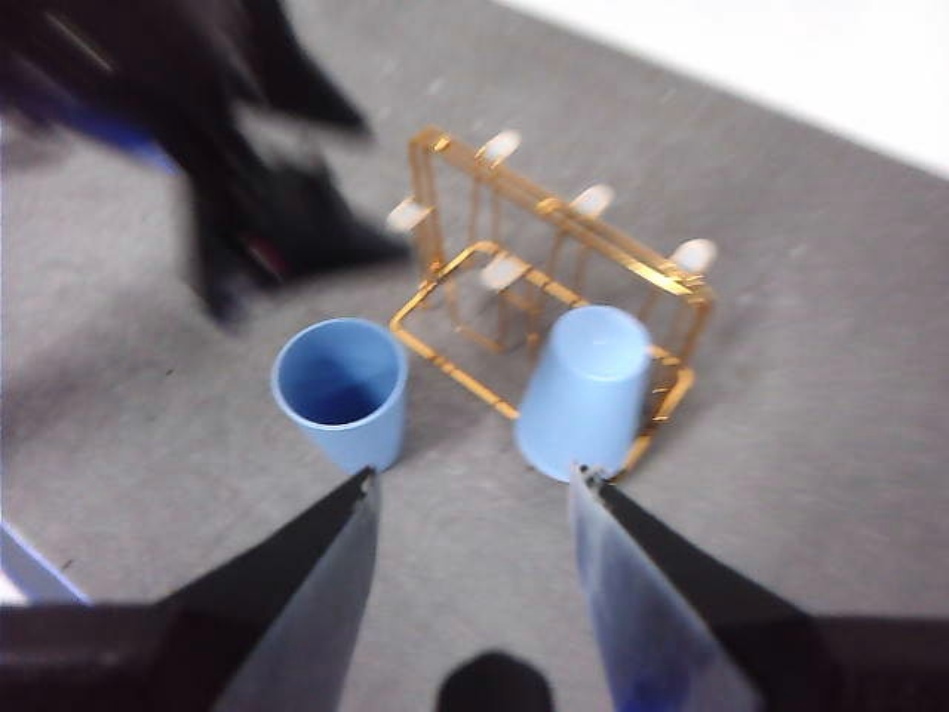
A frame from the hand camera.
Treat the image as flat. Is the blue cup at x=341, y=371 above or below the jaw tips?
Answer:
Above
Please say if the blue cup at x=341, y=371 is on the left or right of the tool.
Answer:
Left
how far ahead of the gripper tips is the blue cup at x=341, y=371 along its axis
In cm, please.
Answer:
About 33.3 centimeters
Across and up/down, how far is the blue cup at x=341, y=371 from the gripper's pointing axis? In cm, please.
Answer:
Left: 10.4 centimeters, down: 11.5 centimeters
